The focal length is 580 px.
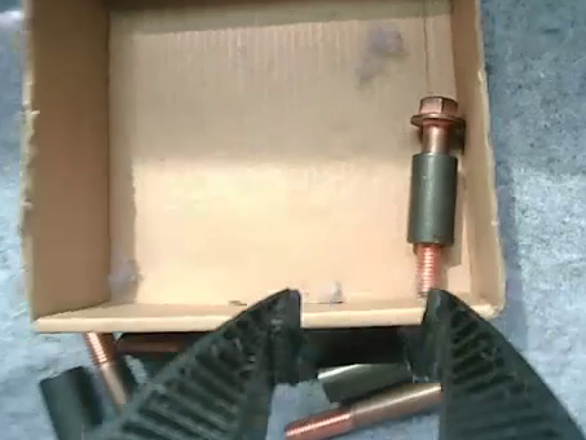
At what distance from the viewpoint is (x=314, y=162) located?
9.37 inches

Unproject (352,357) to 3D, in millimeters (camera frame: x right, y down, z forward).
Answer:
(22, 51, 218)

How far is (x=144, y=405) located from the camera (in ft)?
0.288

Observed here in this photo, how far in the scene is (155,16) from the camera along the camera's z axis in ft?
0.837

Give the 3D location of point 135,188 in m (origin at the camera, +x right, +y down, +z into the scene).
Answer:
(-0.066, -0.013, 0.252)

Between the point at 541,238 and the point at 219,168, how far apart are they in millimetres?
133

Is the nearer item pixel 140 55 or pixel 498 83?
pixel 498 83

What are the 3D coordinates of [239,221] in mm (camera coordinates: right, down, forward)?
(-22, 1, 242)

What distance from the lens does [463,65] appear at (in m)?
0.209

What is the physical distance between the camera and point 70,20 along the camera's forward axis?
23.4 cm

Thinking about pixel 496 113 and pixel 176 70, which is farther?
pixel 176 70

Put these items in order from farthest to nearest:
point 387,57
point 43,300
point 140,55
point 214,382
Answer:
point 140,55 → point 387,57 → point 43,300 → point 214,382

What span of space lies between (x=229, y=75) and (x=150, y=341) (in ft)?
0.371

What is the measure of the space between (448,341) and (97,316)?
0.449 feet

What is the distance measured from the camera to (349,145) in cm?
23.6

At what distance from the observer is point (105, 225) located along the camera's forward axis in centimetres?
25.0

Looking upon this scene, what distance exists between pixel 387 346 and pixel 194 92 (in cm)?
13.1

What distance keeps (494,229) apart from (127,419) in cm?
12.7

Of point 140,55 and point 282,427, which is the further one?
point 140,55

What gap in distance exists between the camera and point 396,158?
0.232 meters

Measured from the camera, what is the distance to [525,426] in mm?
85

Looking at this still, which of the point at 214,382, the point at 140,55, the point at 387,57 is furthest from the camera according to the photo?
the point at 140,55

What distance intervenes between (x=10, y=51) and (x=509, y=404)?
0.865ft
